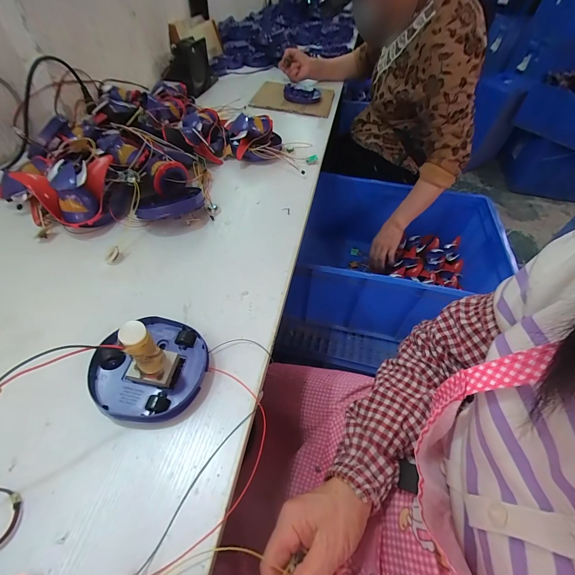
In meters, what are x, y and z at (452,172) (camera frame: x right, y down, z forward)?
(0.408, -0.283, 0.721)

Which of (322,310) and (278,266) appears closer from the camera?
(278,266)

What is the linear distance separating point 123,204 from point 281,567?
538 mm

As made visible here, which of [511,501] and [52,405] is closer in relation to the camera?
[511,501]

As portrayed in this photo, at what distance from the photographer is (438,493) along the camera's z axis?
10.33 inches

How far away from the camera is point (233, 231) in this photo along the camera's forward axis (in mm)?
477

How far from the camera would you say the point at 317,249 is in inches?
36.88

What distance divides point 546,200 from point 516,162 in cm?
28.7

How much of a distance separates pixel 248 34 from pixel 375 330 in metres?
1.139

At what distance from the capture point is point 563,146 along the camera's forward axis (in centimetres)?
169.9

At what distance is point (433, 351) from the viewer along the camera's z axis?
35.4cm

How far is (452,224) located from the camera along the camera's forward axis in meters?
0.886

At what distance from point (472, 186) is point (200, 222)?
1.961m

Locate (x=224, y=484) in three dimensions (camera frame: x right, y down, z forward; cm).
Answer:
(-5.6, 17.7, 26.2)

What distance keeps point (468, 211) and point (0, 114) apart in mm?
1111

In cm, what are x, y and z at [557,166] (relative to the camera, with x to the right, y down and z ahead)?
(157.2, -70.3, 170.2)

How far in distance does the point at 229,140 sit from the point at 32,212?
0.364 meters

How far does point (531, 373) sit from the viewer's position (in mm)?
201

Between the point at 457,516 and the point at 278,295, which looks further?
the point at 278,295

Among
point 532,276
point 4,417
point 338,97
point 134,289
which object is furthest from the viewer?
point 338,97

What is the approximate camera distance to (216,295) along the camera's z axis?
15.37 inches

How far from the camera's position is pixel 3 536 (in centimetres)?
22.9

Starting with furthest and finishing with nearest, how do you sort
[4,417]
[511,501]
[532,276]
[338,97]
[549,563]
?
[338,97] → [4,417] → [532,276] → [511,501] → [549,563]
